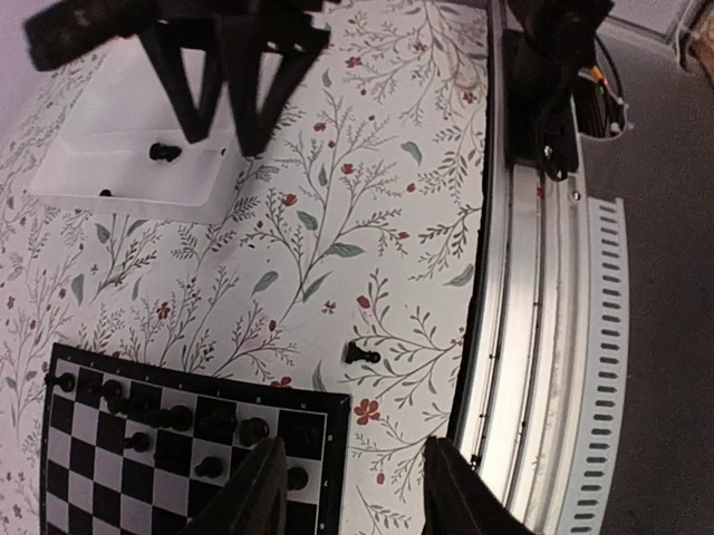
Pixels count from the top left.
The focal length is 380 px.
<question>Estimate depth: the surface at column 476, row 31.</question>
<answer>37.7 cm.</answer>
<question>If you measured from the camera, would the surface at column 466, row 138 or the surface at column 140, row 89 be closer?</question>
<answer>The surface at column 466, row 138.</answer>
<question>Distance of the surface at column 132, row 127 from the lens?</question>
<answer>37.2 cm.</answer>
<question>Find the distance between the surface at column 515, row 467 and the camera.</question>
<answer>22.4 cm.</answer>
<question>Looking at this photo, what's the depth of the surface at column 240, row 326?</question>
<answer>28.0 cm.</answer>
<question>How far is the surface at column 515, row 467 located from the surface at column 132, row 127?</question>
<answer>49.9 cm.</answer>
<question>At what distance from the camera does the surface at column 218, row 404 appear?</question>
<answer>24.4 cm.</answer>
